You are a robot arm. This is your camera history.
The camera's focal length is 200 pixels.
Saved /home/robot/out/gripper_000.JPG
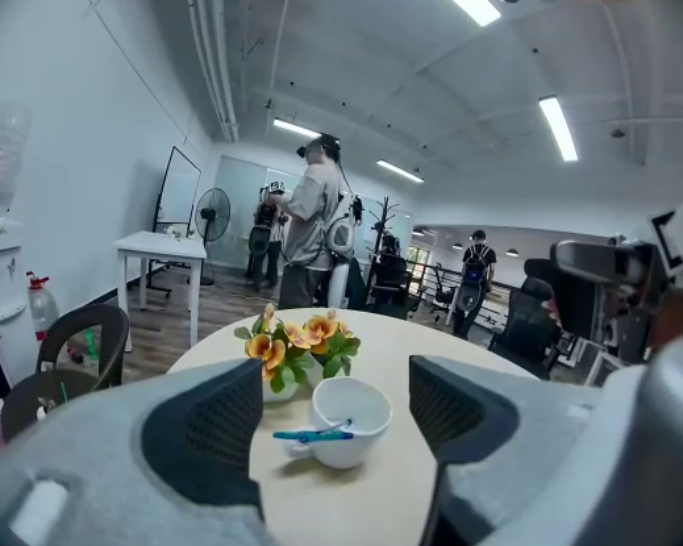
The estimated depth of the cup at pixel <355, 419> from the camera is 26 centimetres.
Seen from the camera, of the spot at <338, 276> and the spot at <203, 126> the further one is the spot at <203, 126>.
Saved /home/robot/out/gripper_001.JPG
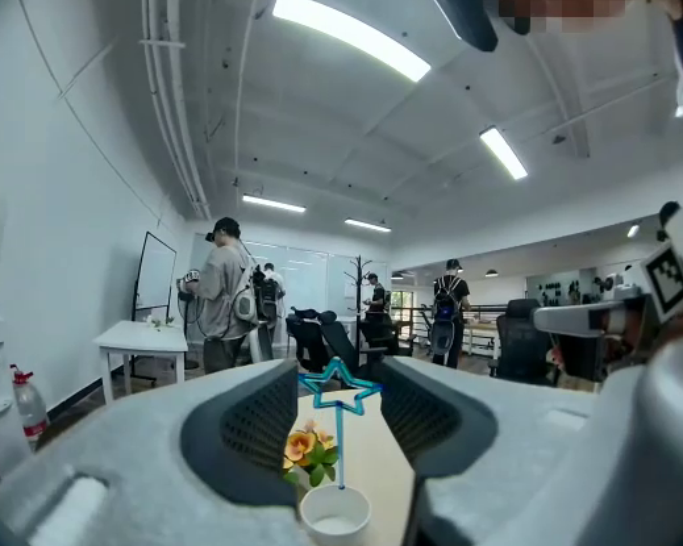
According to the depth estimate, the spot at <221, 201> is 409 centimetres from the camera.
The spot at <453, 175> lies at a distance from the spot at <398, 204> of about 175 centimetres.
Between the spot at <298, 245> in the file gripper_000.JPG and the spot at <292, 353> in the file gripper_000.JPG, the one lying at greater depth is the spot at <298, 245> in the file gripper_000.JPG.
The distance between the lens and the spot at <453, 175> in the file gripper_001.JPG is 364 centimetres.
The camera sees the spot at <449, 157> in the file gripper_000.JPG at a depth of 413 centimetres.
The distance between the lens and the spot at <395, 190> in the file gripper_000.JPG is 536 centimetres.
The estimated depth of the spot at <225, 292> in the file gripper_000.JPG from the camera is 259 centimetres.
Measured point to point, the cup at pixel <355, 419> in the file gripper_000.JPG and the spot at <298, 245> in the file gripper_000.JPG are 98 centimetres apart.
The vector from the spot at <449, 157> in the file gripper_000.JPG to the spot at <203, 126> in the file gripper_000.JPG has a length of 539 centimetres.
